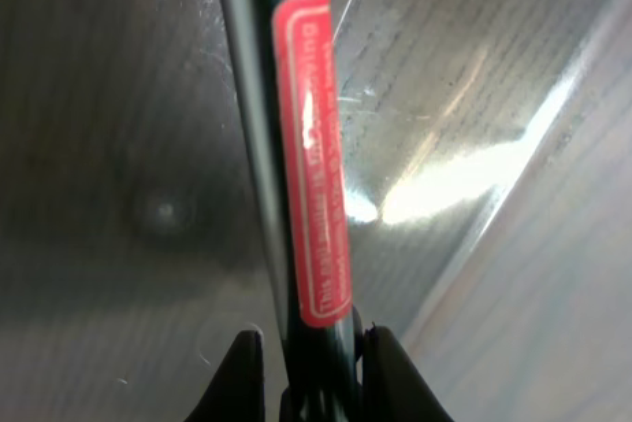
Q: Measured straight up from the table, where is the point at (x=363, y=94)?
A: Measured up from the table, the point at (x=363, y=94) is at 0.0 cm.
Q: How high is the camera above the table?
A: The lens's height over the table is 9.6 cm.
